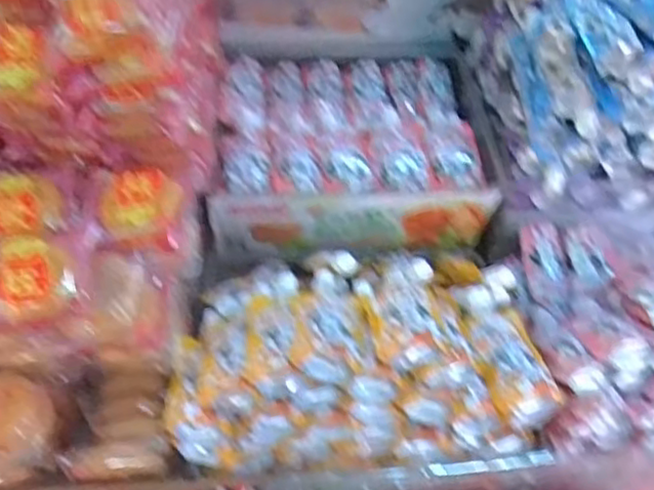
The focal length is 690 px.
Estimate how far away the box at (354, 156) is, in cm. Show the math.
Opposite edges: (207, 199), (502, 199)
Actual size ≈ 33.3 cm
Size in the image = 502 - 207 = 295 px
Distance = focal length * actual size / size in the image = 690 * 33.3 / 295 = 77.9 cm
